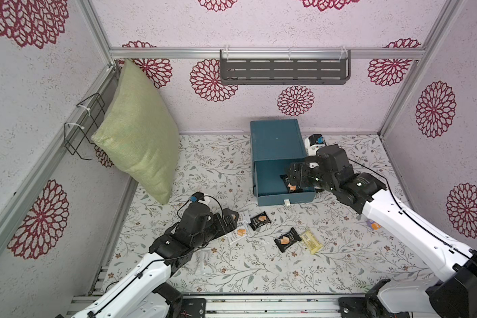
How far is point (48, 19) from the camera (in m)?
0.69
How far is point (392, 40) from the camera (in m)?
0.94
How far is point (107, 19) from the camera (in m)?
0.87
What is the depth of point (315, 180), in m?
0.67
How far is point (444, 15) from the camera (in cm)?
84.6
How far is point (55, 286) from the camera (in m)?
0.72
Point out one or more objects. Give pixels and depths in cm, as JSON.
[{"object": "green pillow", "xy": [146, 150], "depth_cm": 85.9}, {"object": "black wire rack", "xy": [79, 136], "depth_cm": 77.0}]
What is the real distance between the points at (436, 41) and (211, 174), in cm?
98.9
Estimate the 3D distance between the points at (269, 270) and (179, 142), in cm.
71.7
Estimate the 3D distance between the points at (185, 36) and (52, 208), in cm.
70.0
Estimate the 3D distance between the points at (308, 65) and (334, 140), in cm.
42.9
